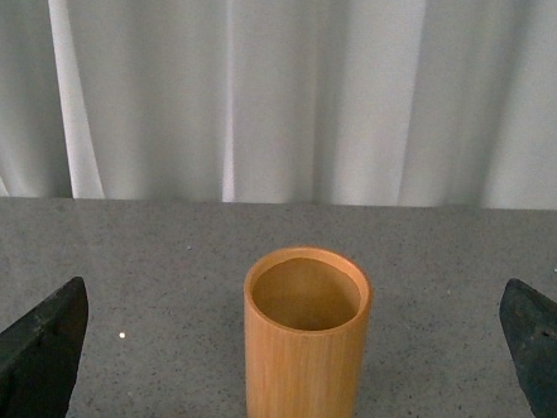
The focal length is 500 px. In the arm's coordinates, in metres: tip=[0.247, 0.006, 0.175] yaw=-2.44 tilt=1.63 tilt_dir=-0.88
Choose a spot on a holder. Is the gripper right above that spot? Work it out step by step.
Holder: at (305, 350)
Spot straight below the gripper: below the picture
Gap right in the picture ≈ 0.026 m
Gap up in the picture ≈ 0.143 m
Picture right, in the arm's axes = (cos(yaw), sin(yaw)) = (cos(-2.44), sin(-2.44)) = (-0.764, -0.645)
Picture up, in the arm's axes = (-sin(yaw), cos(yaw)) = (0.645, -0.764)
Move = gap right · picture right + gap up · picture up = 0.026 · (-0.764, -0.645) + 0.143 · (0.645, -0.764) = (0.072, -0.126) m
Goal = tip + move = (0.247, 0.006) + (0.072, -0.126) = (0.319, -0.120) m
Length of the move = √(0.072² + (-0.126)²) = 0.145 m
Lined up (within 0.02 m)? 0.145 ≥ 0.02, so no
